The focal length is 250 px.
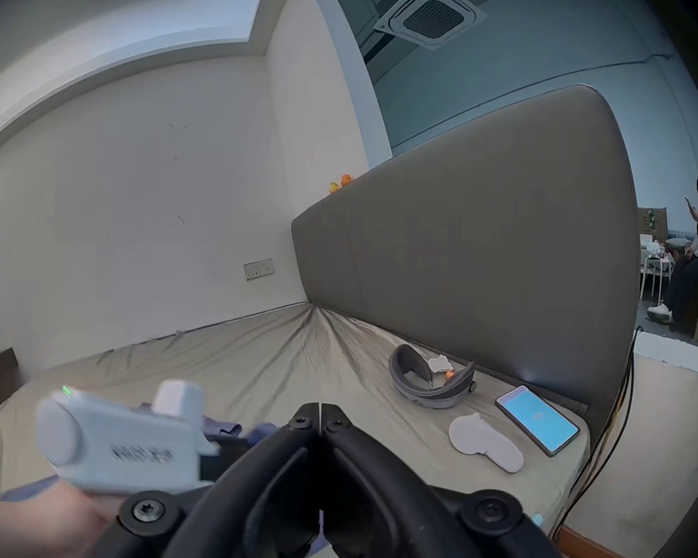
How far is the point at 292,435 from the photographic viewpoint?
7.3 centimetres

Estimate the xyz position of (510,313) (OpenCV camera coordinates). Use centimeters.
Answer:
(28.9, 5.4, 38.6)

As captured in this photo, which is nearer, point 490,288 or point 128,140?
point 490,288

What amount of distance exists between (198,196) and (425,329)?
4.392 ft

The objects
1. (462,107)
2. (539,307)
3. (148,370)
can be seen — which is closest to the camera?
(539,307)

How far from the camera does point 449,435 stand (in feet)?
1.06

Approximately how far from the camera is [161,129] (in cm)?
104.7

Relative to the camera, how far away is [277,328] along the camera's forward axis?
3.300ft

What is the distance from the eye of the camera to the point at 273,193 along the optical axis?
139.9cm

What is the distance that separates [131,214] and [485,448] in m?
1.72

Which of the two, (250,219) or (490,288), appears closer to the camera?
(490,288)

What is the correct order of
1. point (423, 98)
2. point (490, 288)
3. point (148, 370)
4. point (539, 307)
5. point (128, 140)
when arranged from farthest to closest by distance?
1. point (423, 98)
2. point (128, 140)
3. point (148, 370)
4. point (490, 288)
5. point (539, 307)

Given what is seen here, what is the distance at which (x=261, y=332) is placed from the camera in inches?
39.26

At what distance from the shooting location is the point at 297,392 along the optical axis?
518 mm

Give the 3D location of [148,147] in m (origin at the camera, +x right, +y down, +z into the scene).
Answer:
(-1.141, -0.825, 1.025)

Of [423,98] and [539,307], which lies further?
[423,98]

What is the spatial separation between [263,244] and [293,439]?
4.682 feet

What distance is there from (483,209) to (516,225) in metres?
0.07

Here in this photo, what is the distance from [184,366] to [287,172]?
120.8 cm

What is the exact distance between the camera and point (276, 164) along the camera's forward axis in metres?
1.40

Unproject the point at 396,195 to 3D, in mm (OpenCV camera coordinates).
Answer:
(119, -205, 589)

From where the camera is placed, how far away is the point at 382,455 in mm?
63

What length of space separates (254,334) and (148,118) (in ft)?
4.91
